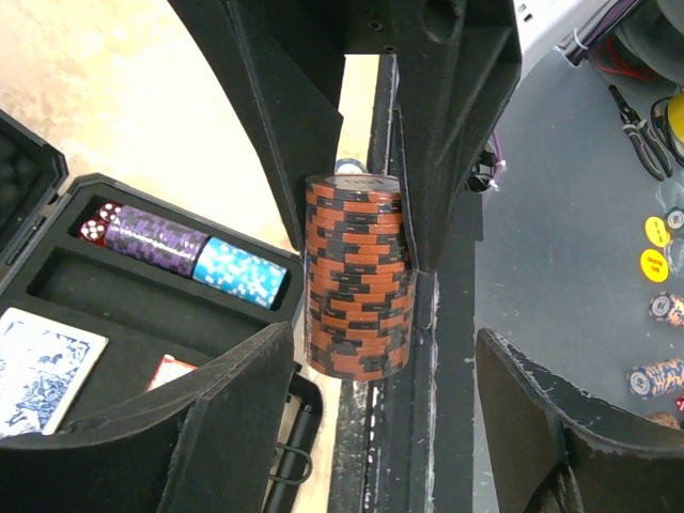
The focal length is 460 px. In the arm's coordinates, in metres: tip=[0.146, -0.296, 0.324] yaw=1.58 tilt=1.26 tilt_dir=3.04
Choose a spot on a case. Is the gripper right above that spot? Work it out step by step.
Case: at (25, 266)
Going straight down, the gripper lands at: (378, 339)
Offset right in the picture ≈ -0.201 m
Offset up in the picture ≈ 0.091 m
Picture right, in the arm's axes = (cos(yaw), sin(yaw)) = (cos(1.58), sin(1.58)) = (-0.009, 1.000)
Picture up, in the arm's axes = (-sin(yaw), cos(yaw)) = (-1.000, -0.009)
Move = offset right · picture right + offset up · picture up = -0.201 · (-0.009, 1.000) + 0.091 · (-1.000, -0.009) = (-0.089, -0.202) m
Goal = tip + move = (0.146, -0.296) + (-0.089, -0.202) = (0.057, -0.498) m
Length of the move = √((-0.089)² + (-0.202)²) = 0.221 m
Lined up (within 0.02 m)? 0.221 ≥ 0.02, so no
